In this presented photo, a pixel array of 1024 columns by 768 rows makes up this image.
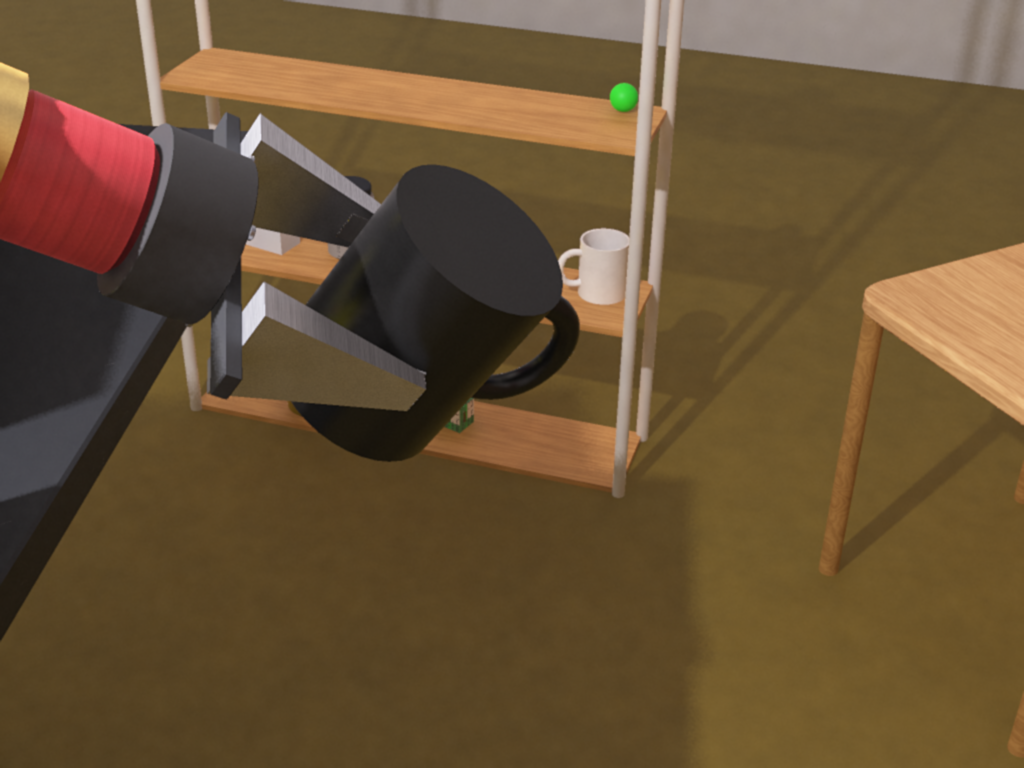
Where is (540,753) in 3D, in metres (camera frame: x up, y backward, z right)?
(-0.457, -1.714, 0.035)

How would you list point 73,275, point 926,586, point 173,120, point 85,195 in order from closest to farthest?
point 85,195
point 73,275
point 926,586
point 173,120

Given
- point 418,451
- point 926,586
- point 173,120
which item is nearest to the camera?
point 418,451

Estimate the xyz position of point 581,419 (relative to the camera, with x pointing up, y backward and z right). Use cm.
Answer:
(-6.0, -232.8, 11.7)

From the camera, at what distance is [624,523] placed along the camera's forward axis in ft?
6.878

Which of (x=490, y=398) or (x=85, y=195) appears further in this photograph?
(x=490, y=398)

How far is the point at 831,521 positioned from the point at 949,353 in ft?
1.278

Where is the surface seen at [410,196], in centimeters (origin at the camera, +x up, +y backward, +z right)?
(6.2, -45.6, -3.3)

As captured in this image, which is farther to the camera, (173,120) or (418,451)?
(173,120)

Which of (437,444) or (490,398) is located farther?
(437,444)

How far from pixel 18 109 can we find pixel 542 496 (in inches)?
70.16

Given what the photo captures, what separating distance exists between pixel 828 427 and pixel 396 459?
190.9 centimetres

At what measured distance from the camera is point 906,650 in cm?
187.6

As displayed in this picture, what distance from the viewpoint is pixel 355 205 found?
49.3cm

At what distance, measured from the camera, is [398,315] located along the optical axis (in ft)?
1.481

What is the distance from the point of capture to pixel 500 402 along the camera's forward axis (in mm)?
2367

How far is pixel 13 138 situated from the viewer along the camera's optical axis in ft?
1.289

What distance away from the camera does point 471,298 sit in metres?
0.441

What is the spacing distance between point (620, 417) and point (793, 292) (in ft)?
2.559

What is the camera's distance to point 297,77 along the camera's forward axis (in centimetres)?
204.9

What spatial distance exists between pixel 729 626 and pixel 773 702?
14.7cm

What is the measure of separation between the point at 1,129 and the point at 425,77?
5.608 feet

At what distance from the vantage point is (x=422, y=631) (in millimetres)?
1893
